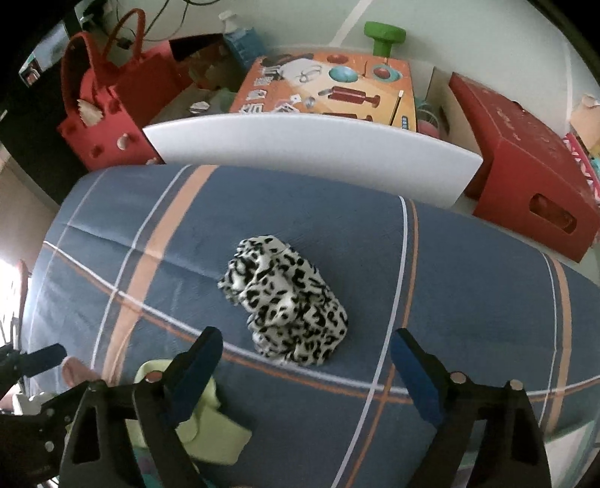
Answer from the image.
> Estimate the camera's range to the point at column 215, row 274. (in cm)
16.5 centimeters or so.
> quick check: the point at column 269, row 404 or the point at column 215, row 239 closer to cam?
The point at column 269, row 404 sits closer.
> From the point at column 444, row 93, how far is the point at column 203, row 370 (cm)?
Looks like 43.8 centimeters.
